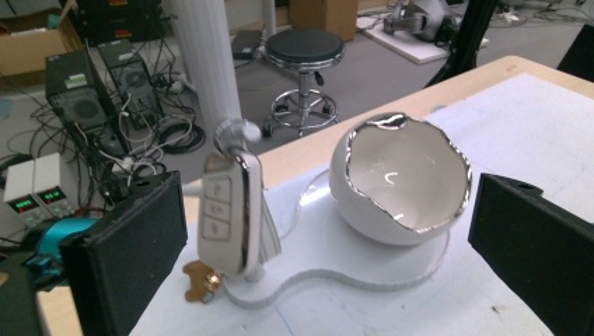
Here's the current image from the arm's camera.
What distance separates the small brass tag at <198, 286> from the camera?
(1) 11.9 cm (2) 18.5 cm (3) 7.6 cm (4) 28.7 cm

(4)

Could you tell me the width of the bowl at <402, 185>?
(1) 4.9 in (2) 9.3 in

(1)

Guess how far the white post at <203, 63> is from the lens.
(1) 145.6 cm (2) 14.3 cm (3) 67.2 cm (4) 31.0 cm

(2)

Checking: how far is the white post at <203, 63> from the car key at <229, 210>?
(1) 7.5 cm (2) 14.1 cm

(1)

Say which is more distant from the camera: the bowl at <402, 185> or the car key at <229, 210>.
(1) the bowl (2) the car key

(1)

